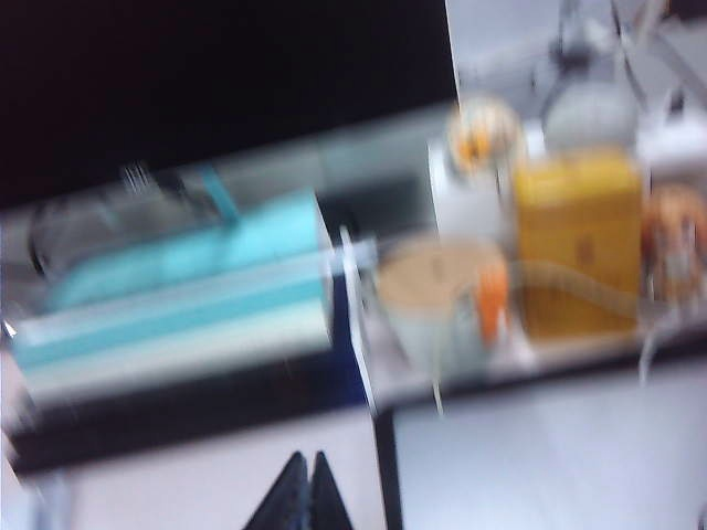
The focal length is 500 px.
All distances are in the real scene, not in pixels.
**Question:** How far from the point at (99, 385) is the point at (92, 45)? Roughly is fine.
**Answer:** Measured in 3D, the distance from the point at (92, 45) to the point at (99, 385) is 264 millimetres.

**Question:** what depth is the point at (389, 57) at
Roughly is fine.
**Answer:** The distance from the camera to the point at (389, 57) is 400 millimetres.

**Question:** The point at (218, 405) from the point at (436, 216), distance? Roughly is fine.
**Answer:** The distance of the point at (218, 405) from the point at (436, 216) is about 244 millimetres.

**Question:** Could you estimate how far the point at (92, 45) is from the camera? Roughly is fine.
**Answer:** By my estimate, the point at (92, 45) is 369 millimetres from the camera.

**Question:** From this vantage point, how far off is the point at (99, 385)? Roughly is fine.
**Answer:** The estimated depth of the point at (99, 385) from the camera is 413 millimetres.

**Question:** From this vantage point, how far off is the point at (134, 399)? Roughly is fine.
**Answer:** The camera is separated from the point at (134, 399) by 405 millimetres.

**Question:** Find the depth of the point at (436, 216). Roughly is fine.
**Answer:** The depth of the point at (436, 216) is 450 millimetres.

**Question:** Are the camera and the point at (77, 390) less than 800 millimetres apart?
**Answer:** Yes

